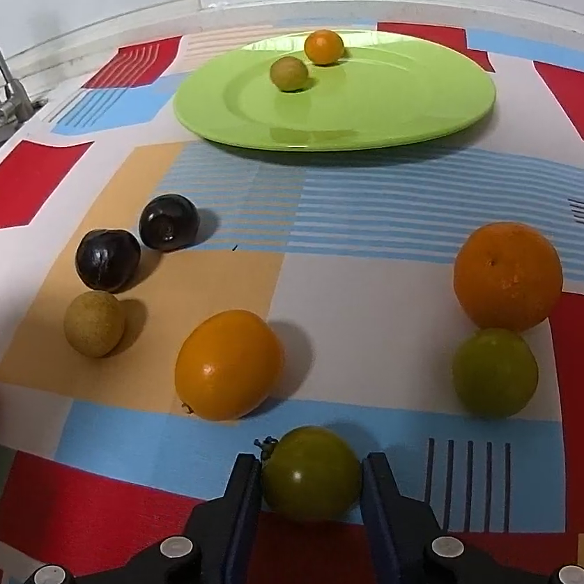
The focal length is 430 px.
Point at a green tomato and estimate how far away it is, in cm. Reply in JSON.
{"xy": [309, 473], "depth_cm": 10.9}
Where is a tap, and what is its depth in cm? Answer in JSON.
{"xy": [15, 108], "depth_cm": 35.5}
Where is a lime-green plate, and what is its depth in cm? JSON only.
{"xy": [398, 89], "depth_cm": 25.6}
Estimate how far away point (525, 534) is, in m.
0.114
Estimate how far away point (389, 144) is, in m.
0.194
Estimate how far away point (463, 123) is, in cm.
20.1
